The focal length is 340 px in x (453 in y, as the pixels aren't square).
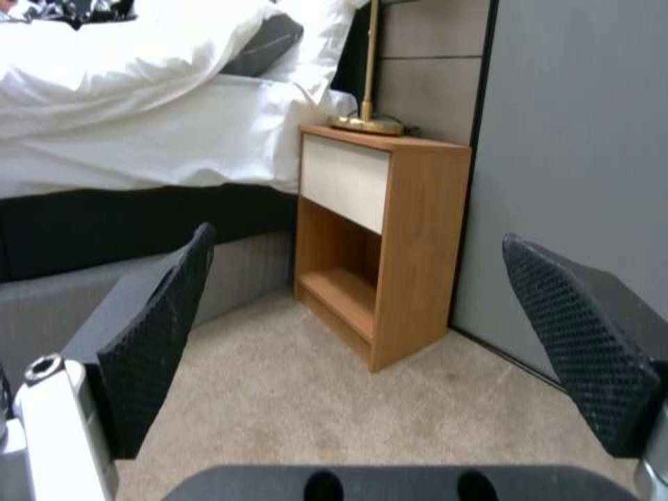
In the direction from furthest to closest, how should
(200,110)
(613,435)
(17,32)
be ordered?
1. (200,110)
2. (17,32)
3. (613,435)

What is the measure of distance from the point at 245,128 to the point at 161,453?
58.6cm

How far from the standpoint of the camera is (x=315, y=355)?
899 mm

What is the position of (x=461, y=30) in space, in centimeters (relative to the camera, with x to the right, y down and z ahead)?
(35.2, -46.2, 91.1)

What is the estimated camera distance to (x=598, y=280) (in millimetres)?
89

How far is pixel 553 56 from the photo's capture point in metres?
0.786

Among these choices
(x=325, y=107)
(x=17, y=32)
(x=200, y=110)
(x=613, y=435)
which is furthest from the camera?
(x=325, y=107)

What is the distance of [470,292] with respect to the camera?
3.308ft

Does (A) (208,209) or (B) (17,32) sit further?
(A) (208,209)

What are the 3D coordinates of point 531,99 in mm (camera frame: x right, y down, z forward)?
(495, -293, 829)

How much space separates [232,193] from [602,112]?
2.936ft

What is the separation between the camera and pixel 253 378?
0.807 meters

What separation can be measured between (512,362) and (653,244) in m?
0.384

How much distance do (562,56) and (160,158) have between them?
37.12 inches

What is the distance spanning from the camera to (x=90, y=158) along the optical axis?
26.02 inches

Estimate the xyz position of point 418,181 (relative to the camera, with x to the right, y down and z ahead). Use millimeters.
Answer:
(202, -129, 795)

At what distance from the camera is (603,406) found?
0.078m

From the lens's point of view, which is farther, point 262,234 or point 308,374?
point 262,234

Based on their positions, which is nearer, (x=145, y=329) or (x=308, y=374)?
(x=145, y=329)

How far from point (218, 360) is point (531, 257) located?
2.785 feet

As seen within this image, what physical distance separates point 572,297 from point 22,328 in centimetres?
88.6

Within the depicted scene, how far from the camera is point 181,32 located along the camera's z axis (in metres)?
0.744

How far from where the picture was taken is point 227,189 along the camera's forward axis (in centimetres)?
90.0
